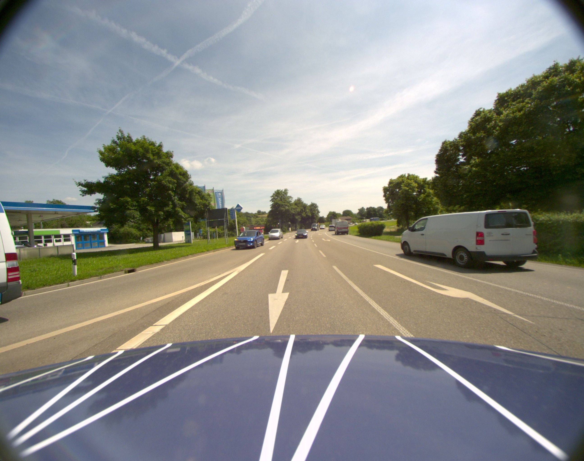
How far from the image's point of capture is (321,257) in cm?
1164

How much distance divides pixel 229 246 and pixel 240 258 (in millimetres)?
7717

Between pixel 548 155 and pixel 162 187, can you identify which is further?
pixel 162 187

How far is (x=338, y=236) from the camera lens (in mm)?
32512

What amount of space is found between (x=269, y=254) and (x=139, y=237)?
202 ft

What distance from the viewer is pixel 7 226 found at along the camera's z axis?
4200 mm

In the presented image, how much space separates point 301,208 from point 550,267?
7389cm

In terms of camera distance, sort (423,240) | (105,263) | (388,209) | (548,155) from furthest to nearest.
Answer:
(388,209) → (105,263) → (548,155) → (423,240)

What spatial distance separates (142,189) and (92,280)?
46.4 ft

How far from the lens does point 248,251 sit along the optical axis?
16.8 m

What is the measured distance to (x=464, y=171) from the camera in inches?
484

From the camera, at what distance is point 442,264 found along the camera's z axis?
8.34m

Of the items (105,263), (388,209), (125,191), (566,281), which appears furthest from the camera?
(388,209)

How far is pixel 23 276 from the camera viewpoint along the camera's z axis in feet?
14.4

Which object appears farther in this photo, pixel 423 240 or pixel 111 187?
pixel 111 187

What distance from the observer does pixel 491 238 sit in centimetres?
579

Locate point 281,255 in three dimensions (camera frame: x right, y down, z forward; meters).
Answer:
(-0.76, 1.49, 13.30)

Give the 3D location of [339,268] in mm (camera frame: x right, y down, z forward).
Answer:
(1906, 1461, 8475)

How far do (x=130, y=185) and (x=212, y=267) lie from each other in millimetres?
14800

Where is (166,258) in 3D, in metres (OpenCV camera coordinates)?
(-7.81, 1.61, 12.65)

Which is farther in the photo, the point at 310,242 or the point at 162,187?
the point at 310,242

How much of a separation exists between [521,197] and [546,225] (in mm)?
6699

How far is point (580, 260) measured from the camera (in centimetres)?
720
